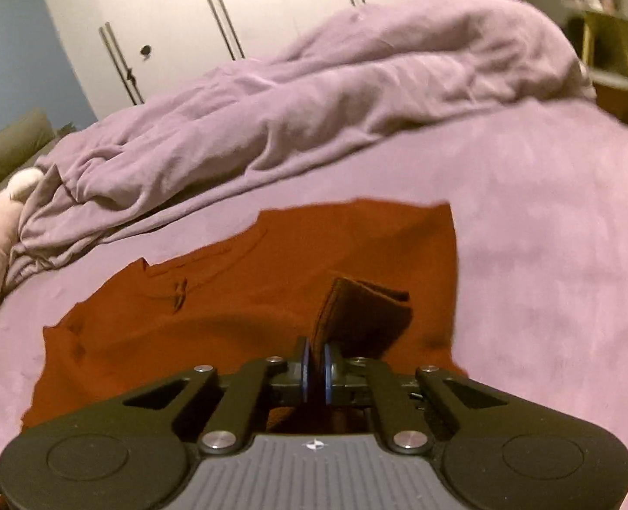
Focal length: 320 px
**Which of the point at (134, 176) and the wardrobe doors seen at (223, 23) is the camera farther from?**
The wardrobe doors seen at (223, 23)

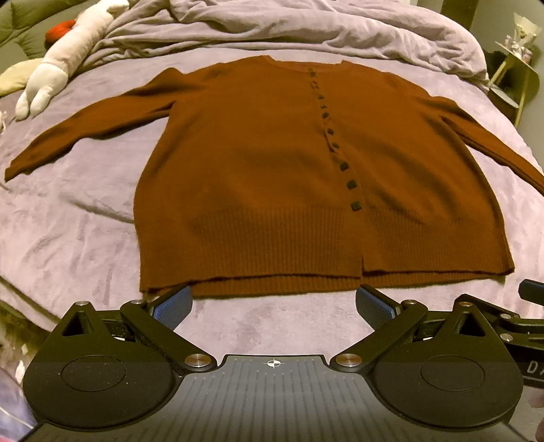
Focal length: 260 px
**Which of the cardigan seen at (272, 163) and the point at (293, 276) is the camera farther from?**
The cardigan seen at (272, 163)

